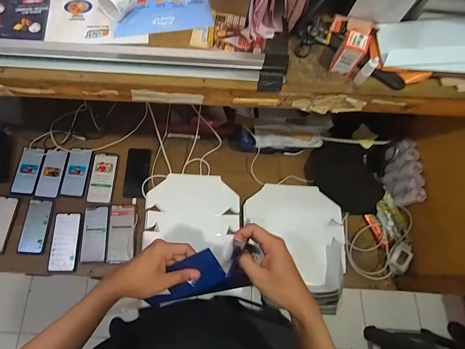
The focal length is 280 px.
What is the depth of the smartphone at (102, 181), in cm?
87.2
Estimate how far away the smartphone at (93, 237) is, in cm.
81.7
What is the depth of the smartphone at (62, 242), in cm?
80.3
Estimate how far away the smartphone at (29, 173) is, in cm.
87.6
